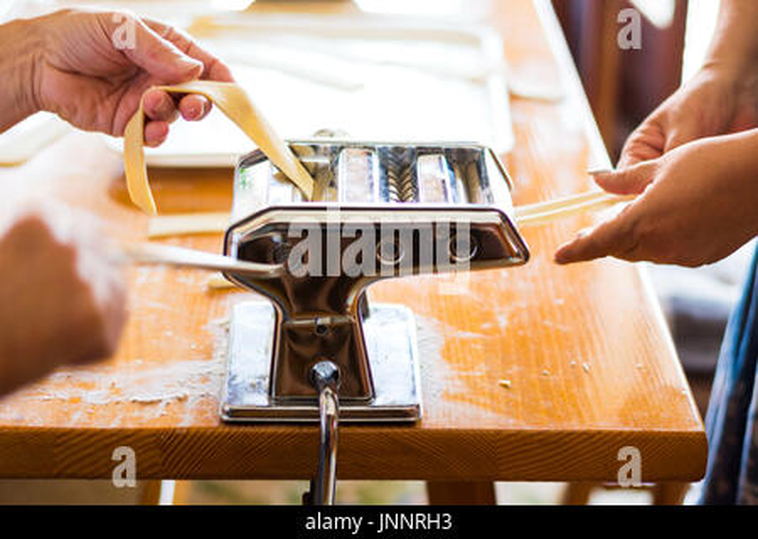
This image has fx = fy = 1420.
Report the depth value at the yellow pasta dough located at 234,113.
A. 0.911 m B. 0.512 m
A
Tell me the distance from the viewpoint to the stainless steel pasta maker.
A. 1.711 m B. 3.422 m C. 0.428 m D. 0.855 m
D
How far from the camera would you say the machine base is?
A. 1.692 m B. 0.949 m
B
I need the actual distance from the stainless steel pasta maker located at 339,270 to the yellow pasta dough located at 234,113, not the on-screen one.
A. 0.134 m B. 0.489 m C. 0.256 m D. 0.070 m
A
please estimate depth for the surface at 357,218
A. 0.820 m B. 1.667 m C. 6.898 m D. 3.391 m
A
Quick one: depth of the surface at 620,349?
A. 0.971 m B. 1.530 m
A
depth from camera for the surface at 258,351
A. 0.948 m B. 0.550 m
A
